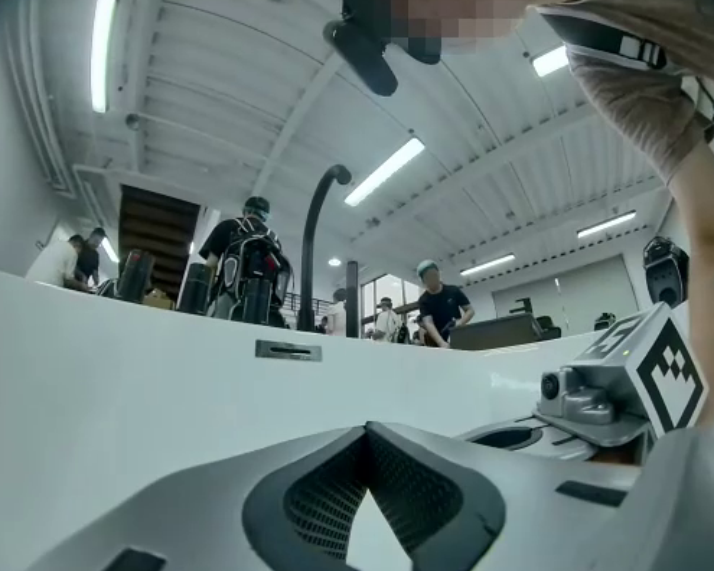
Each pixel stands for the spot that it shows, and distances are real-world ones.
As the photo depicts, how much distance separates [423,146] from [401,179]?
76.7 cm

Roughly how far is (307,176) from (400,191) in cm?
119.2

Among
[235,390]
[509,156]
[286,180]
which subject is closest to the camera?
[235,390]

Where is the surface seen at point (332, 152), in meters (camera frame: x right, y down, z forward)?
(-0.279, -1.479, 2.264)

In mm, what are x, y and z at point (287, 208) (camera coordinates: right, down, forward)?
(-1006, -1136, 3092)

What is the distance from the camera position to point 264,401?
26.2 centimetres

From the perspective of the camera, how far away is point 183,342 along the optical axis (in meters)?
0.23

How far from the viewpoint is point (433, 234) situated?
3.72 m

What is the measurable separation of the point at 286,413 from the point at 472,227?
3980 mm

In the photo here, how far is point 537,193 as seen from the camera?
2546mm

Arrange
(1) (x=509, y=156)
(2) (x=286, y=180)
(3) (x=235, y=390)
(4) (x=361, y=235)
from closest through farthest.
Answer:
1. (3) (x=235, y=390)
2. (1) (x=509, y=156)
3. (2) (x=286, y=180)
4. (4) (x=361, y=235)

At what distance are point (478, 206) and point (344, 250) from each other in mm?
2351

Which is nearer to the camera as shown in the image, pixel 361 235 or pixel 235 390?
pixel 235 390

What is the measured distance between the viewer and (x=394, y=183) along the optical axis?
8.836 ft

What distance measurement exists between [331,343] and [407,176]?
2.74 metres

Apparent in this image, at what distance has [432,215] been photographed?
3251mm

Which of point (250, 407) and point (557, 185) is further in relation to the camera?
point (557, 185)

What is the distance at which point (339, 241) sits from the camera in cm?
384.8

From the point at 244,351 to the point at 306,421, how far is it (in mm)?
140

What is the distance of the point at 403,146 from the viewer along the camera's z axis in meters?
1.87

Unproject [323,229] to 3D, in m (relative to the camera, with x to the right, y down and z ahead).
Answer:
(-0.550, -0.925, 3.599)

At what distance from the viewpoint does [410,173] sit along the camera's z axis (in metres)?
2.52

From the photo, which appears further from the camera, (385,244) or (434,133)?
(385,244)
